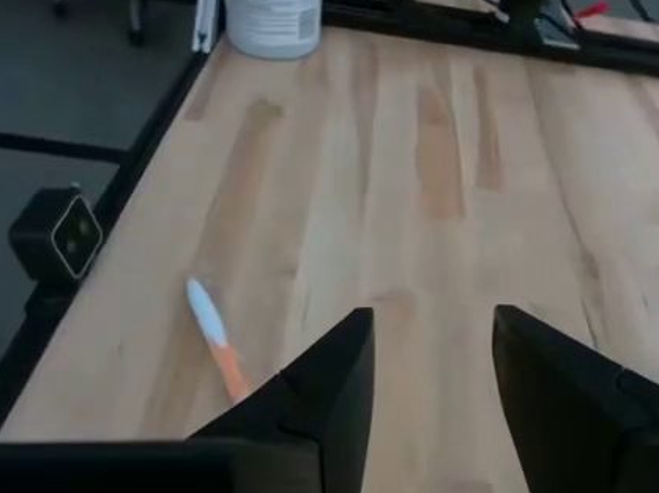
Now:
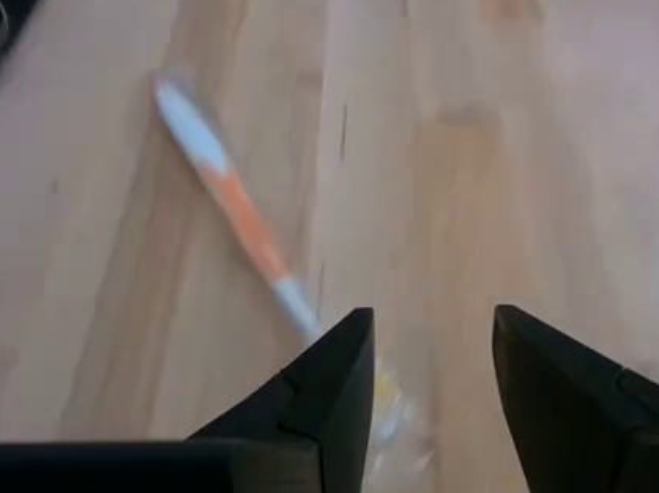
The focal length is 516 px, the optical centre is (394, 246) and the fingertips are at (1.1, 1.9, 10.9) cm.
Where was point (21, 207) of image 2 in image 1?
[100, 363]
